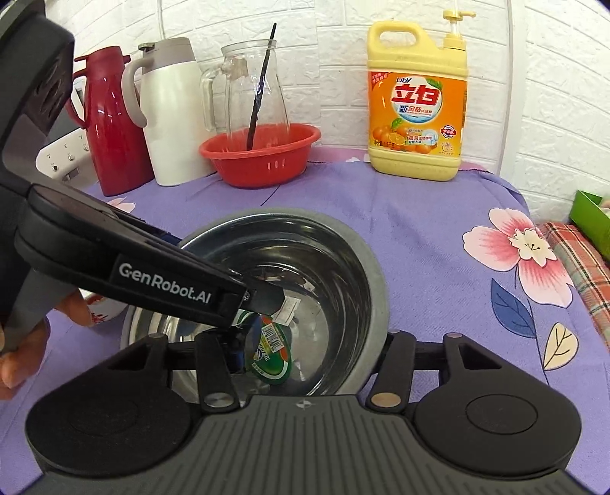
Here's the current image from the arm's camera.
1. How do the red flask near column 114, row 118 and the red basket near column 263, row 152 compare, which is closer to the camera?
The red basket.
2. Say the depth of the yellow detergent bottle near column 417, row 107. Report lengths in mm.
324 mm.
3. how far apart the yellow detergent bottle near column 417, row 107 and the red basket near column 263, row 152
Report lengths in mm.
212 mm.
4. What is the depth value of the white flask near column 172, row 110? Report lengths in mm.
368 mm.
